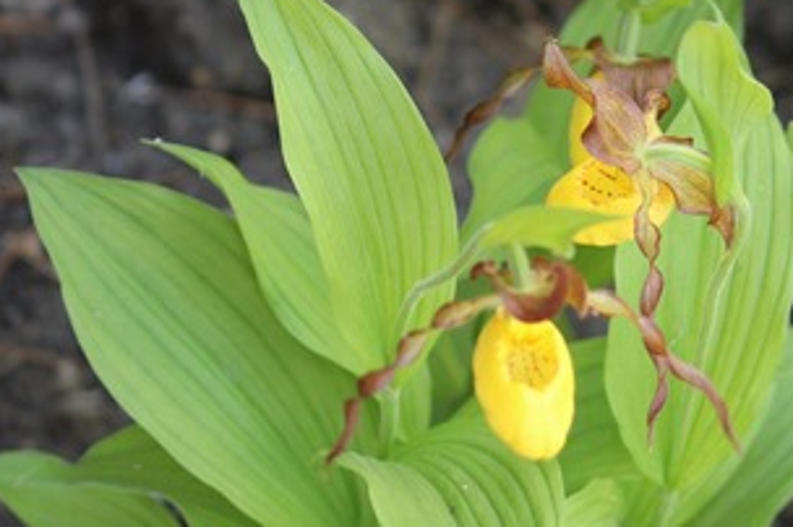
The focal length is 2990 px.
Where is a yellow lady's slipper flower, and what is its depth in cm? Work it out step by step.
Location: (603, 189)
Edges: (569, 121), (632, 238)
Size in the image = √((632 - 569)² + (238 - 121)²) = 133 px
Real size ≈ 2.8 cm
Distance = focal length · real size / size in the image = 2990 · 2.8 / 133 = 62.9 cm
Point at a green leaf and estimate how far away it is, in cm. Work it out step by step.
Location: (721, 290)
Edges: (669, 489), (726, 30)
Size in the image = √((726 - 669)² + (489 - 30)²) = 463 px
Real size ≈ 10.5 cm
Distance = focal length · real size / size in the image = 2990 · 10.5 / 463 = 67.8 cm
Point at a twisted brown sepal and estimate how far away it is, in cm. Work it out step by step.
Location: (460, 314)
Edges: (327, 455), (569, 264)
Size in the image = √((569 - 327)² + (455 - 264)²) = 308 px
Real size ≈ 6.2 cm
Distance = focal length · real size / size in the image = 2990 · 6.2 / 308 = 60.2 cm
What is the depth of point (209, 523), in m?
0.696
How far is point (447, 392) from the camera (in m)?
0.738
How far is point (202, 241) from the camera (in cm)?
69.8
